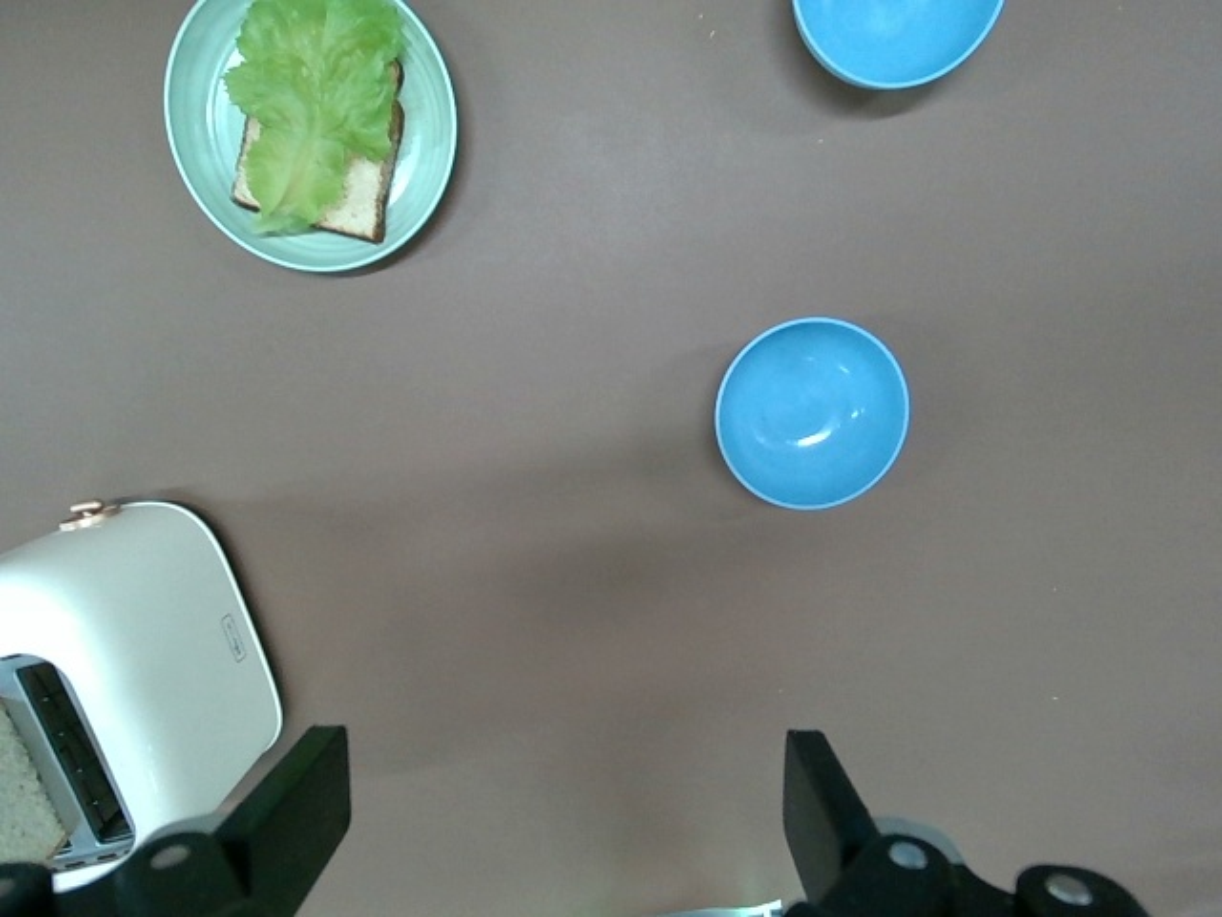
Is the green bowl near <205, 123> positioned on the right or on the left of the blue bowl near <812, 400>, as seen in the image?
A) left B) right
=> A
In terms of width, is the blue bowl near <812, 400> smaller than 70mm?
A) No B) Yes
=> A
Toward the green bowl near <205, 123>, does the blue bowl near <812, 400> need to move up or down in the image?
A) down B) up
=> B
